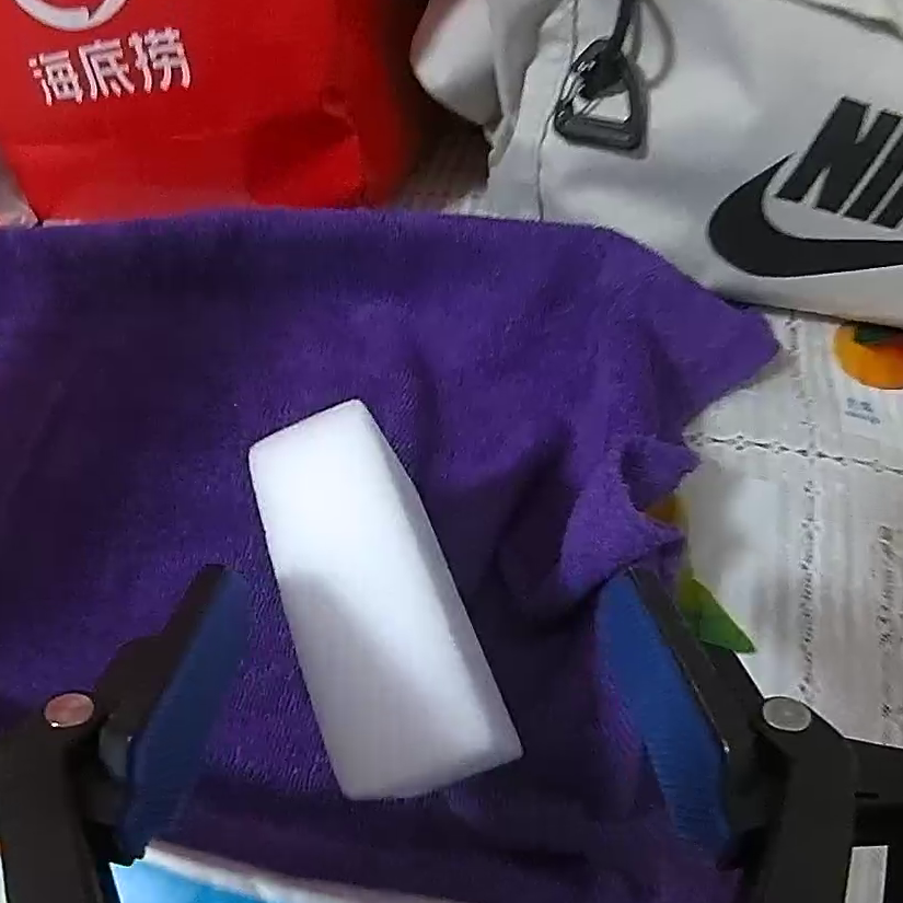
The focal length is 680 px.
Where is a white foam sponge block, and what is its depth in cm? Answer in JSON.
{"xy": [382, 624], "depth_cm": 11.8}
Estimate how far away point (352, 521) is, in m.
0.131
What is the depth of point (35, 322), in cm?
27.0
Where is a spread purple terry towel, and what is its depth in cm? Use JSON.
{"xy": [218, 427], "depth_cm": 22.8}
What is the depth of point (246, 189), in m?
0.282
